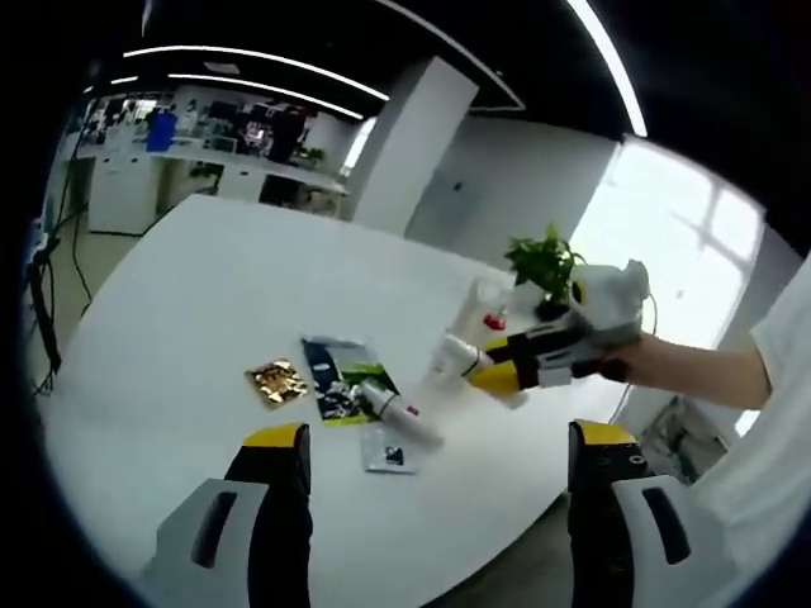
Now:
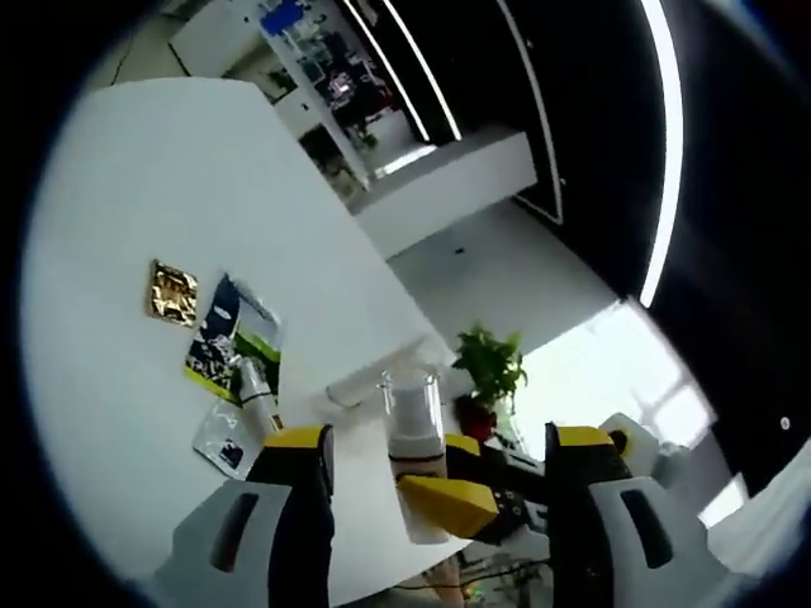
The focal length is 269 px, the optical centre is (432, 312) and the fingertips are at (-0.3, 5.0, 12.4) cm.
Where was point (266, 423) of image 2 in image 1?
[405, 418]
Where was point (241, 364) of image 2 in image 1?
[361, 390]
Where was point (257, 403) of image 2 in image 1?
[390, 408]
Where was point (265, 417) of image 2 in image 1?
[402, 414]
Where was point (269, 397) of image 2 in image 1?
[396, 398]
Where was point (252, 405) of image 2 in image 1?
[388, 412]
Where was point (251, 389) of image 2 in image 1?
[379, 402]
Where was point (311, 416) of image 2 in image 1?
[432, 392]
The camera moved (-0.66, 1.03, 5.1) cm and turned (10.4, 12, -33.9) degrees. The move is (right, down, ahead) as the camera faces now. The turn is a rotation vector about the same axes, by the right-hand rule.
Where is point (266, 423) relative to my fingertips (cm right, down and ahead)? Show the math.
Match in image 1: (405, 418)
Lens distortion: too large to triangulate
Depth ~ 19.5 cm
Right of the camera ~ -15.1 cm
Down from the camera ~ 10.1 cm
Offset = (right, down, depth) - fingertips = (-15.1, 10.1, 19.5) - (-0.3, 5.0, 12.4) = (-14.8, 5.1, 7.1) cm
If I closed now, would that point be between the fingertips? no
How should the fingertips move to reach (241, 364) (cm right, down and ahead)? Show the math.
Match in image 1: (361, 390)
Lens distortion: too large to triangulate
Depth ~ 21.0 cm
Right of the camera ~ -18.7 cm
Down from the camera ~ 5.0 cm
Offset = (right, down, depth) - fingertips = (-18.7, 5.0, 21.0) - (-0.3, 5.0, 12.4) = (-18.4, 0.0, 8.6) cm
If I closed now, would that point be between the fingertips? no
